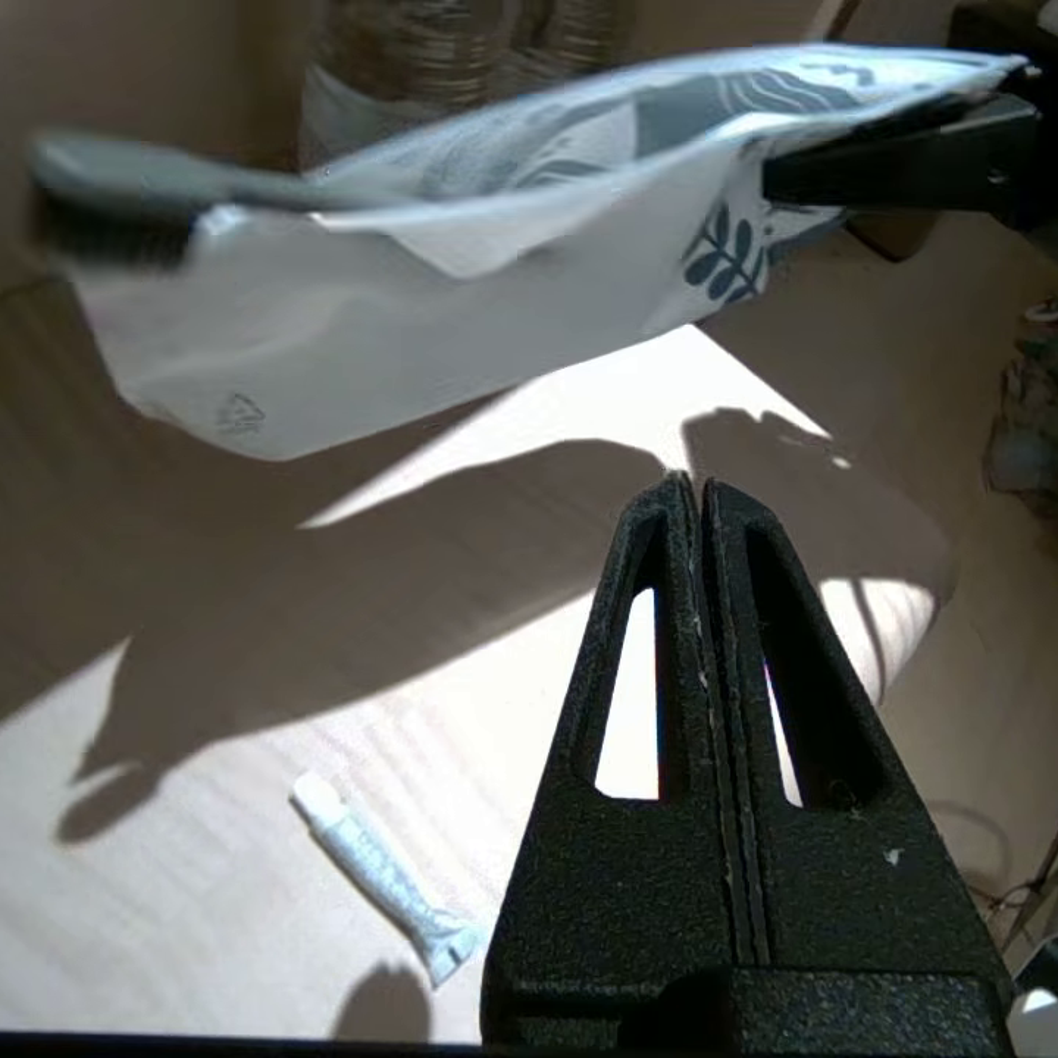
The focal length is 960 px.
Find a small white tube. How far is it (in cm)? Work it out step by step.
Location: (384, 879)
Opposite edges: (291, 793), (460, 963)
Apparent size = sqrt((460 - 291)^2 + (963 - 793)^2) = 240 px
True size: about 7.1 cm
Depth = focal length * true size / apparent size = 960 * 7.1 / 240 = 28.4 cm
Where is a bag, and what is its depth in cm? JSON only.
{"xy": [376, 325], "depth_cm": 20.4}
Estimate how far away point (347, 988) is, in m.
0.267
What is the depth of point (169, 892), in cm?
26.5
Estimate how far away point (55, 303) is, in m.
0.363
